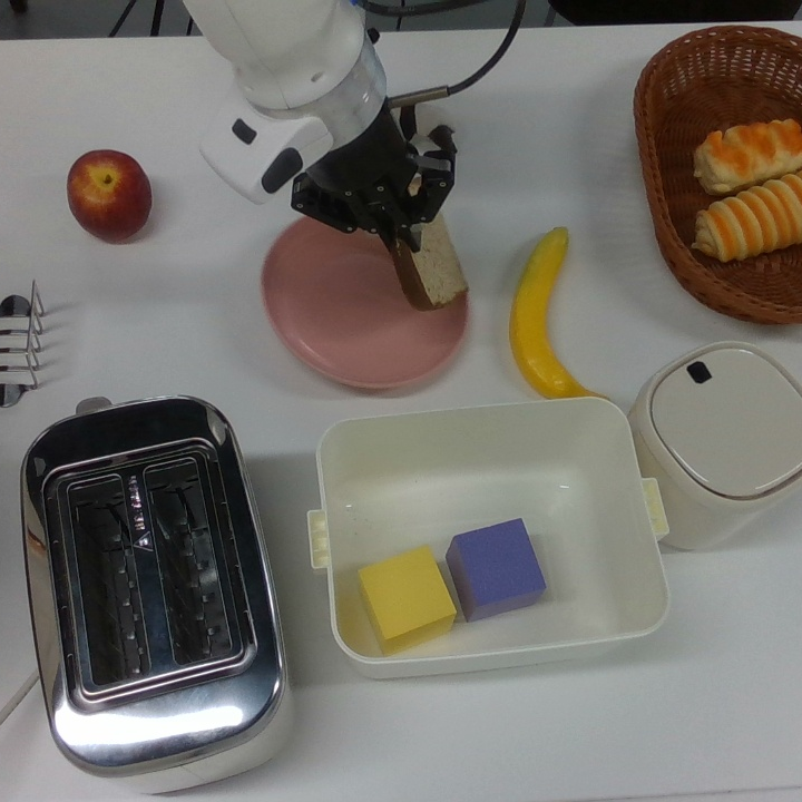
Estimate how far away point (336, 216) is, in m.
0.78
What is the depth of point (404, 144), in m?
0.71
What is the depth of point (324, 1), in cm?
56.4
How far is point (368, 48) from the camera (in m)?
0.62
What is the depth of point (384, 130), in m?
0.68
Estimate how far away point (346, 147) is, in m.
0.66
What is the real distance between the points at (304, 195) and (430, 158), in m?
0.10
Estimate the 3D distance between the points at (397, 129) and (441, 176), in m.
0.05
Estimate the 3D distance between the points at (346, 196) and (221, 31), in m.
0.20
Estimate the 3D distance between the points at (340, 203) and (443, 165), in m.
0.10
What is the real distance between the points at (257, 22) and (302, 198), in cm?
21.8
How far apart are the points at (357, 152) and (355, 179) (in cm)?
2.6
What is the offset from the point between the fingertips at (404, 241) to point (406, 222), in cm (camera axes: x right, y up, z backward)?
-0.1, 0.7, 4.8
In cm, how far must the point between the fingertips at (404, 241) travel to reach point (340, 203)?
6.7
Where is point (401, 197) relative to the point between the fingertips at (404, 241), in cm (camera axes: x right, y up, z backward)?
-0.5, 2.3, 6.7
